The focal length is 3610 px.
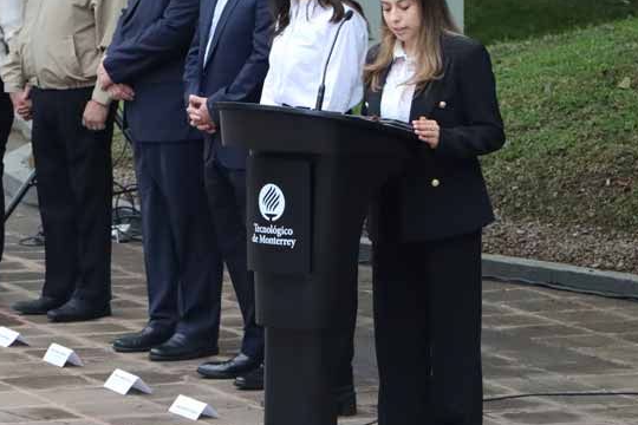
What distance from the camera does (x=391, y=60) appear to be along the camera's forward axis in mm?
12481

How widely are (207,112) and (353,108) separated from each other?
776 mm

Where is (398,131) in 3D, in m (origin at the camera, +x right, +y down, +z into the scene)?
(0.26, -0.26, 11.73)

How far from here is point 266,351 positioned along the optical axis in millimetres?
12058

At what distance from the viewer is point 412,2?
12214 mm

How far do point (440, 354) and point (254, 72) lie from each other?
2.05m

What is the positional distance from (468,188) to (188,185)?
3.43 meters

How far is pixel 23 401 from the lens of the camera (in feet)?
46.2

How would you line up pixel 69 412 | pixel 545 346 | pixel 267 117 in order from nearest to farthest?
pixel 267 117 → pixel 69 412 → pixel 545 346

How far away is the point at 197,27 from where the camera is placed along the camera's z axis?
1507cm

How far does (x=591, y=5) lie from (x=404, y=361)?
21180mm

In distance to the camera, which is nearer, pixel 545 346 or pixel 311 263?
pixel 311 263

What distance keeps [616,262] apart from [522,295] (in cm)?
79

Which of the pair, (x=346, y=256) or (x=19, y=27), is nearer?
(x=346, y=256)

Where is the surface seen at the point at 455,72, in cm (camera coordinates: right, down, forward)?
(46, -48, 1228)

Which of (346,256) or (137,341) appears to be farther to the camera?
(137,341)

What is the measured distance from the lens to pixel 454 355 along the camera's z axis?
12.4m

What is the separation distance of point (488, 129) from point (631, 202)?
8322 millimetres

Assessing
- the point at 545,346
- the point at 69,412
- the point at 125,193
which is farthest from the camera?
the point at 125,193

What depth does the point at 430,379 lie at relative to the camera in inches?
498

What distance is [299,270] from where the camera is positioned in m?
11.7

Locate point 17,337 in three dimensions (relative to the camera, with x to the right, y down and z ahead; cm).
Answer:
(-134, 55, 1595)

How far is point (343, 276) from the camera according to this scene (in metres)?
11.8
